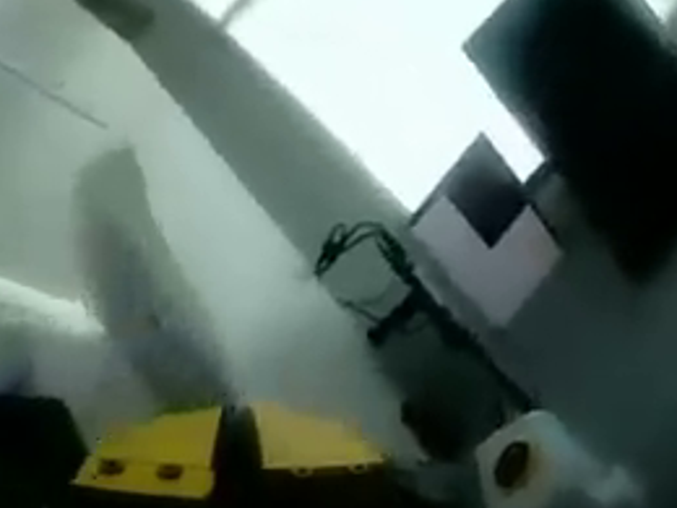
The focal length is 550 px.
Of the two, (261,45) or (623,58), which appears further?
(261,45)

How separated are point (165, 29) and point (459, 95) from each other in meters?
1.122

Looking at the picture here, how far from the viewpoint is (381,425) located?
1.977 ft

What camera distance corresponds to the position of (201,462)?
0.089 m

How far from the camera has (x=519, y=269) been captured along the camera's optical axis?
3.637 ft

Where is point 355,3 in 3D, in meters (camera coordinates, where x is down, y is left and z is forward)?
(-0.783, -0.077, 1.630)

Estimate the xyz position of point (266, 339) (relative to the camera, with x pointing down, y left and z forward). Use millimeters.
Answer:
(80, 65, 509)

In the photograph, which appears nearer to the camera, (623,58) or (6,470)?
(6,470)

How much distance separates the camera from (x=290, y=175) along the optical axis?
5.223 feet

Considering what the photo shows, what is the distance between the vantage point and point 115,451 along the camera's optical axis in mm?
91

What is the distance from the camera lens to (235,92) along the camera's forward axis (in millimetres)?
1709

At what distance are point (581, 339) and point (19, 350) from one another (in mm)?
1124

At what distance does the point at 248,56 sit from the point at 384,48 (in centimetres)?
46.1

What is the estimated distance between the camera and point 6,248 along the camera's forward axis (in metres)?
0.255

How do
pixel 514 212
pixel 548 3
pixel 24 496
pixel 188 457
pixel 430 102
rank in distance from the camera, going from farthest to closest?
pixel 430 102 → pixel 514 212 → pixel 548 3 → pixel 24 496 → pixel 188 457

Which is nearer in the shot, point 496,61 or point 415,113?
point 496,61

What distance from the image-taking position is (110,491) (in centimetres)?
7.8

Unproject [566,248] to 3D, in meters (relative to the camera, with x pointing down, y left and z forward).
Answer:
(0.004, -0.503, 1.142)

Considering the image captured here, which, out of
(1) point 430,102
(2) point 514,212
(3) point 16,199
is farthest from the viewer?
(1) point 430,102

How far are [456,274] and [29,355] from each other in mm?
934

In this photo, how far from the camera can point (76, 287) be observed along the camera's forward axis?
29.3cm

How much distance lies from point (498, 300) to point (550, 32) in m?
0.534

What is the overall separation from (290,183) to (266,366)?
1.169 m
